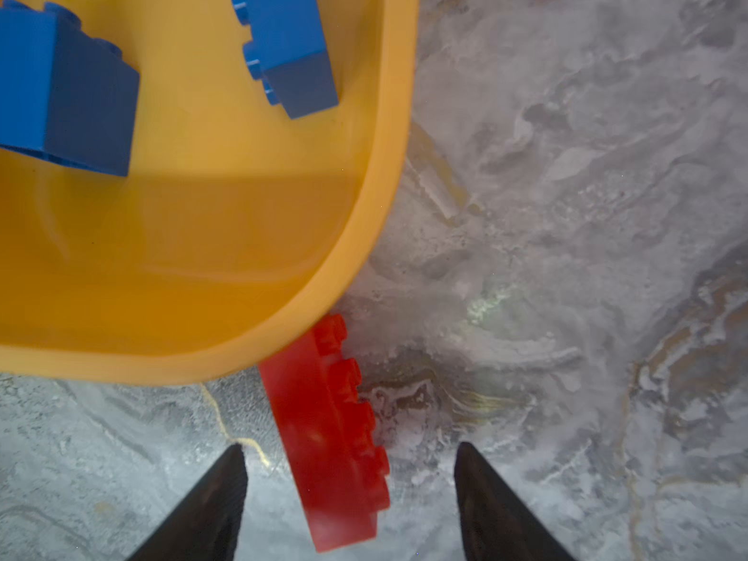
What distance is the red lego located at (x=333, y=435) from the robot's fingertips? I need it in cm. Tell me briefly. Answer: Approximately 0.8 cm.
